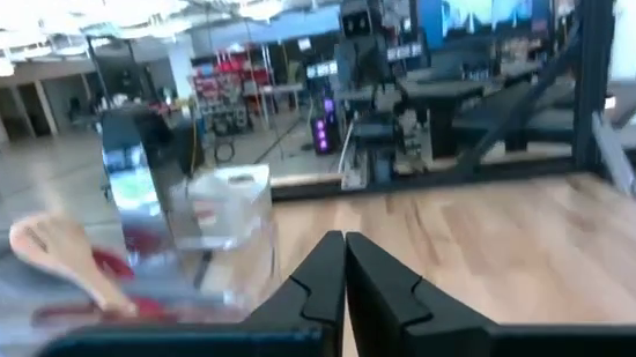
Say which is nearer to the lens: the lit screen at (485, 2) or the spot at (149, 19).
lit screen at (485, 2)

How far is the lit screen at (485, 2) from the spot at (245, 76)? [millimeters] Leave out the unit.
3652

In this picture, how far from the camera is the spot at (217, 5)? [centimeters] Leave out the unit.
418.3

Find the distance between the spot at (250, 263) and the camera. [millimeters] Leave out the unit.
544

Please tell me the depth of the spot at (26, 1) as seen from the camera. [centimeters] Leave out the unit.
410.6

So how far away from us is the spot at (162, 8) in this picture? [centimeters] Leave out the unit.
417.7

